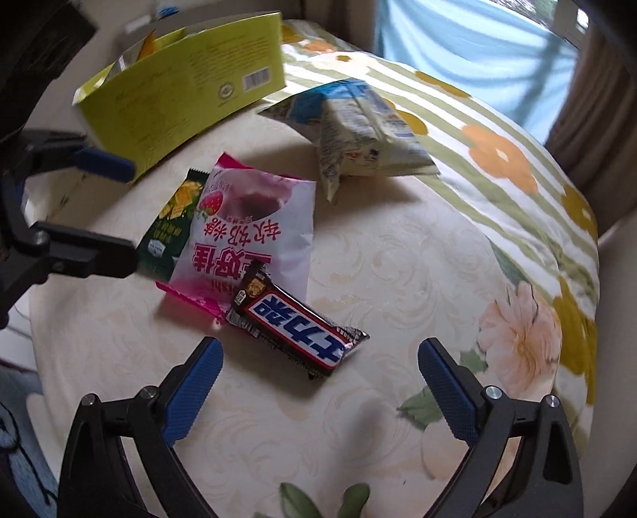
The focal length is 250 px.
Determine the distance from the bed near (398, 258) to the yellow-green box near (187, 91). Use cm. 25.6
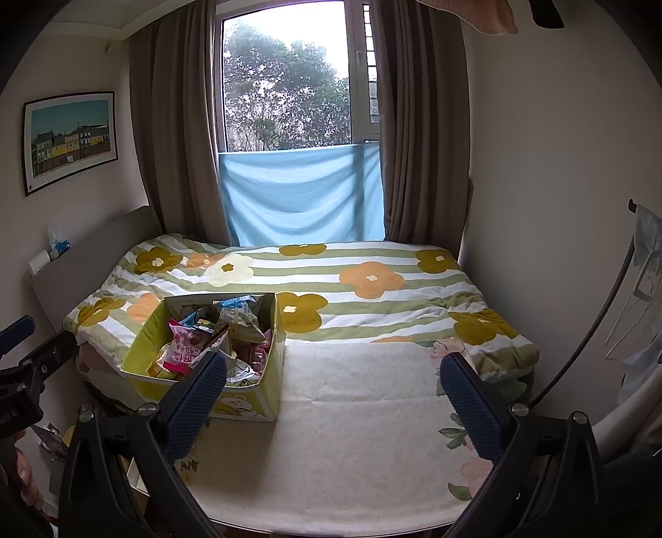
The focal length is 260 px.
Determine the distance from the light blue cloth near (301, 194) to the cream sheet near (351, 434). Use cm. 151.4
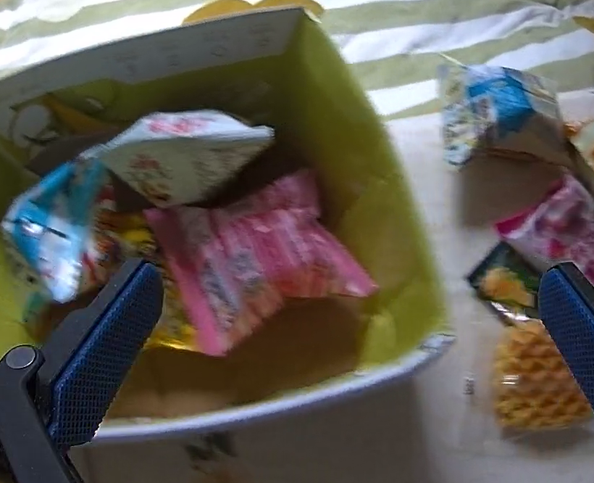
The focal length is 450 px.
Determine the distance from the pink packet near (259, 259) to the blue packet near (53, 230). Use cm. 14.4
